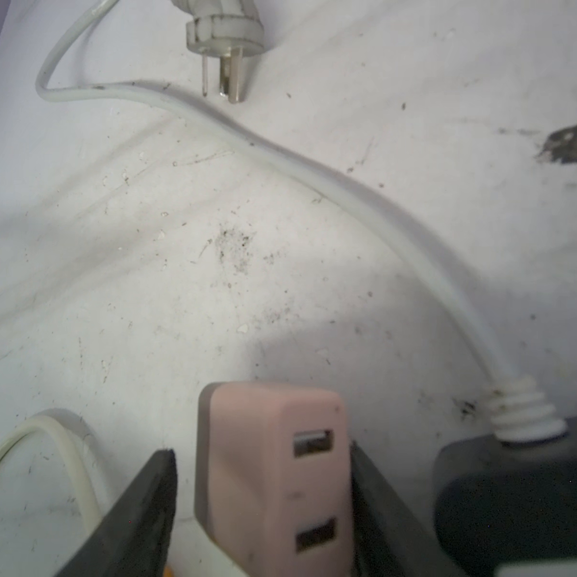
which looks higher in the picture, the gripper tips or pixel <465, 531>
the gripper tips
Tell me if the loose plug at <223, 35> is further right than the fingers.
no
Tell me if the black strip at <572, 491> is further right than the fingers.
yes
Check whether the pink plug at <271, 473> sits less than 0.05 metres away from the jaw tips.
yes
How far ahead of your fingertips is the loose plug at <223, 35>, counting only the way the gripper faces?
97 millimetres
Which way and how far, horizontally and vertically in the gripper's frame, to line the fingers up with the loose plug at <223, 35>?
left: 10 millimetres, then up: 111 millimetres
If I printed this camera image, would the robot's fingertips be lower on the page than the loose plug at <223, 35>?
yes
